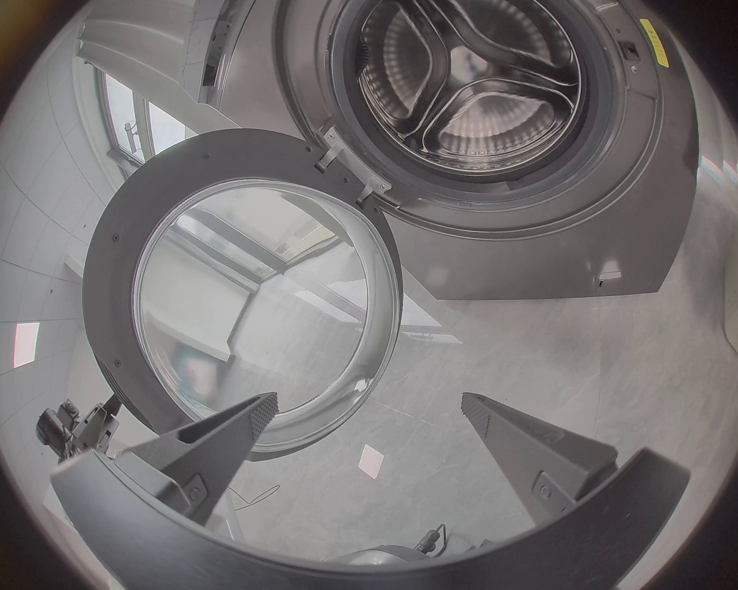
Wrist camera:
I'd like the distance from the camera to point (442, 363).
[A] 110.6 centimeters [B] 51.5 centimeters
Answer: [B] 51.5 centimeters
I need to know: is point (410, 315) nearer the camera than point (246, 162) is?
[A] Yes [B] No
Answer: [B] No
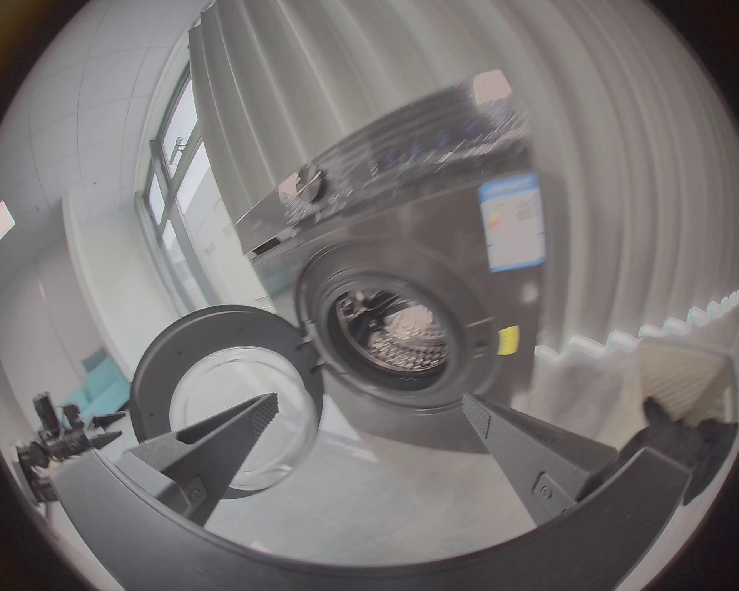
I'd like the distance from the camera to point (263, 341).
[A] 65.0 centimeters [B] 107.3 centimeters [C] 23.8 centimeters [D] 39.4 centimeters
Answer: [D] 39.4 centimeters
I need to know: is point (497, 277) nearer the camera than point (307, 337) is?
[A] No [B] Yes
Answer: [B] Yes
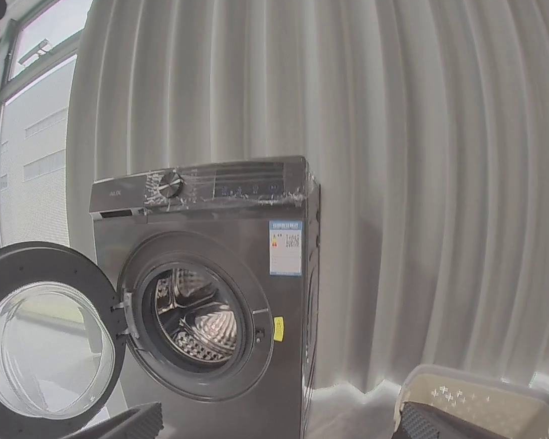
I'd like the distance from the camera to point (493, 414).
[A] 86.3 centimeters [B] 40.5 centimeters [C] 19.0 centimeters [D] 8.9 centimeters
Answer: [B] 40.5 centimeters
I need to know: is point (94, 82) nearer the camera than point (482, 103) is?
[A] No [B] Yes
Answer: [A] No
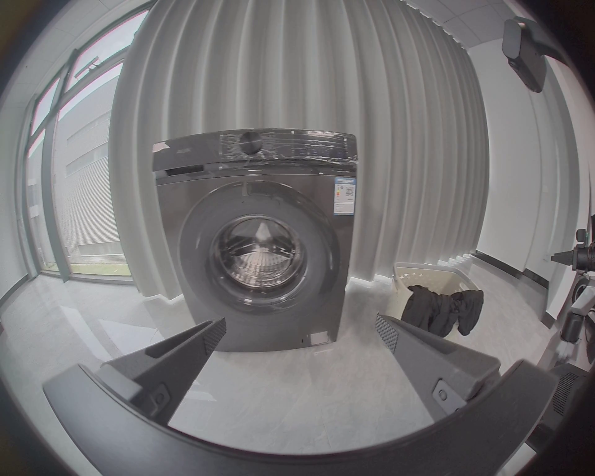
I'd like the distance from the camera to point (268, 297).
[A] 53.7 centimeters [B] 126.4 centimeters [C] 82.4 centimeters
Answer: [A] 53.7 centimeters
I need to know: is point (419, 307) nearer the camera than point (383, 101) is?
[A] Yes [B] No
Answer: [A] Yes
